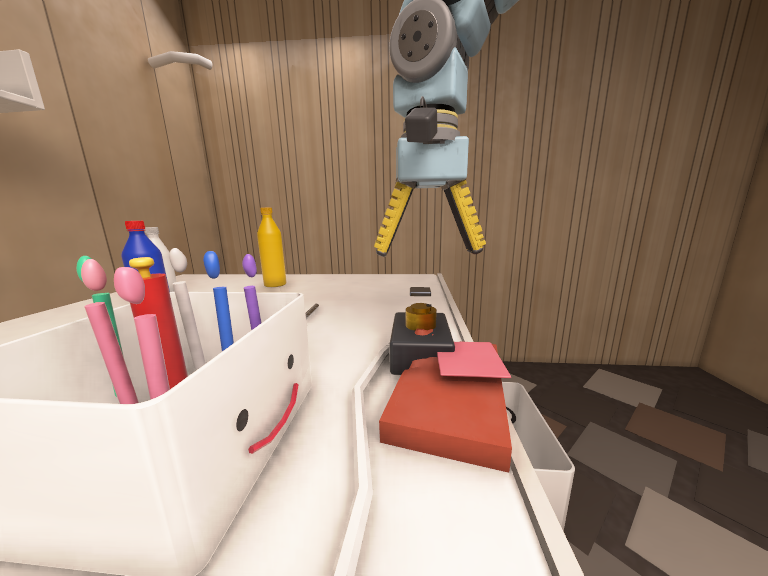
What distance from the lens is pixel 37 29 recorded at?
1005 millimetres

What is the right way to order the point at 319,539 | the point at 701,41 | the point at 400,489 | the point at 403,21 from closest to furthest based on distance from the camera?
the point at 319,539
the point at 400,489
the point at 403,21
the point at 701,41

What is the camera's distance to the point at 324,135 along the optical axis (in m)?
1.707

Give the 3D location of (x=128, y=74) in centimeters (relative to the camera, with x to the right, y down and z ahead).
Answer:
(-119.5, -99.9, 132.6)

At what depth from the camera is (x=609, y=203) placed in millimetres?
1648

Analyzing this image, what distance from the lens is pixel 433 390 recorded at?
0.324 meters

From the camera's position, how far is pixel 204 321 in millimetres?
375

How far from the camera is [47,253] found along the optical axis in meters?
1.035

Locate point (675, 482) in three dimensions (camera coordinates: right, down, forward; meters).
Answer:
(1.099, 0.733, 1.068)

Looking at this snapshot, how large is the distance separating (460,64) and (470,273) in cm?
161.2

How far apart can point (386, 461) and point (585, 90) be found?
6.760 feet

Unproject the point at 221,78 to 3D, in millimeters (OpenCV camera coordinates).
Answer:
(-965, -1245, 1683)

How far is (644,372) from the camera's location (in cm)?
178.9

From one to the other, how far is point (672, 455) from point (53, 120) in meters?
2.771

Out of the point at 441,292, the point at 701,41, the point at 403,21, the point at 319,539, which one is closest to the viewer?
the point at 319,539

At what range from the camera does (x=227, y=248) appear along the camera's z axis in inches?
76.79

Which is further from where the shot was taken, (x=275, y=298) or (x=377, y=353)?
(x=377, y=353)

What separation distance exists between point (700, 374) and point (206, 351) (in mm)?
2631

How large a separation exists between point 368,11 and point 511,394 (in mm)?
2083

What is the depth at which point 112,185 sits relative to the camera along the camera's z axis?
4.125 ft

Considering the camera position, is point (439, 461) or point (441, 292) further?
point (441, 292)

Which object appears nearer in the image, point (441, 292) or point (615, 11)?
point (441, 292)

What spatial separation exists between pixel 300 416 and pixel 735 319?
2.480m
